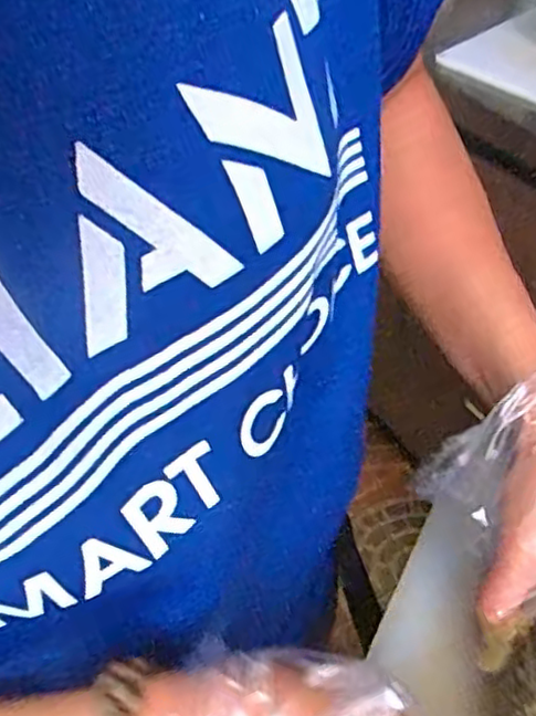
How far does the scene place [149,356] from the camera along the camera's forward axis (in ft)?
0.682

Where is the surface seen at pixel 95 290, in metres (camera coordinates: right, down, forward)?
(-0.044, -0.016, 0.197)

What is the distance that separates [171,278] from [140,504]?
2.67 inches

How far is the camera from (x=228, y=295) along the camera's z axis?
0.699 feet

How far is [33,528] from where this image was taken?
19.4 cm

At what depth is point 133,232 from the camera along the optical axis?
19.6 centimetres

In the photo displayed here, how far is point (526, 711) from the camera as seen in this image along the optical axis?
26.2cm

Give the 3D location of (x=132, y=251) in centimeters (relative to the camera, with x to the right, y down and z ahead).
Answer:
(-3.5, -2.7, 19.8)

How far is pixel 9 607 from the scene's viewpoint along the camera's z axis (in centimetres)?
20.8

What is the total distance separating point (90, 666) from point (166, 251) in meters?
0.146

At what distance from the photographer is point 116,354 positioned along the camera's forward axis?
0.203m

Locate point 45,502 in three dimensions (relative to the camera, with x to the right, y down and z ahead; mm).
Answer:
(-59, 39, 196)

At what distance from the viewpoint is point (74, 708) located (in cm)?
21.1

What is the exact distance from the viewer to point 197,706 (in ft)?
0.693

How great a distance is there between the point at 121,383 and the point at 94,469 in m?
0.025
